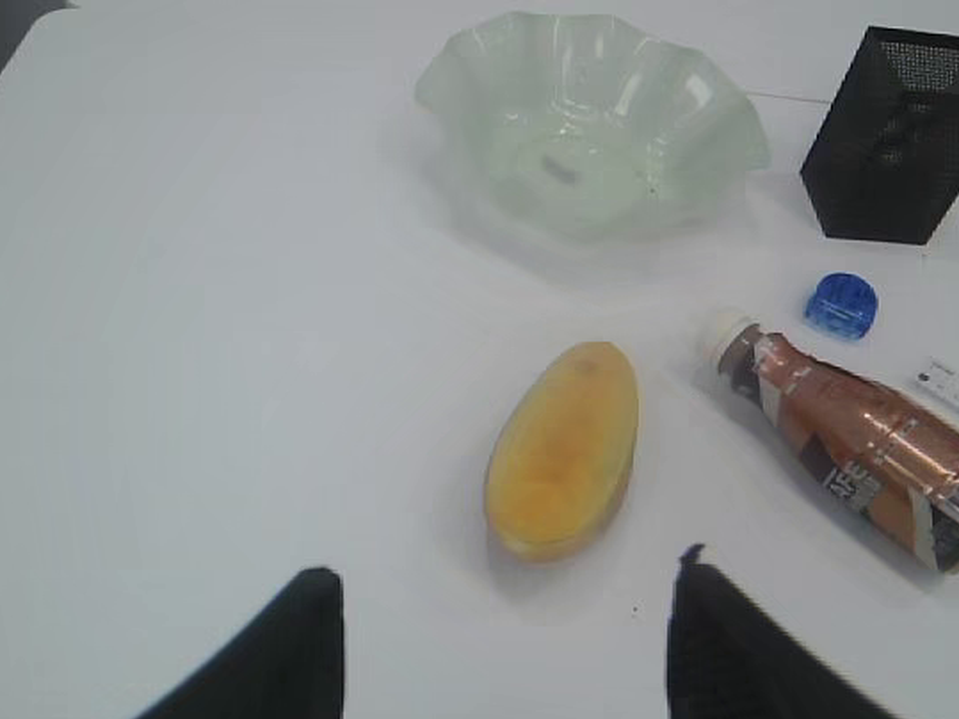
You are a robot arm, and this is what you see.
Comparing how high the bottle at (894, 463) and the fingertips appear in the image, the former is higher.
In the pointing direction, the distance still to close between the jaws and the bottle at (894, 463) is 10.3 in.
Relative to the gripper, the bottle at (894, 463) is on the right.
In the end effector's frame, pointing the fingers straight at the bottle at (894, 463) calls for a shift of 7.1 in right and 3.9 in down.
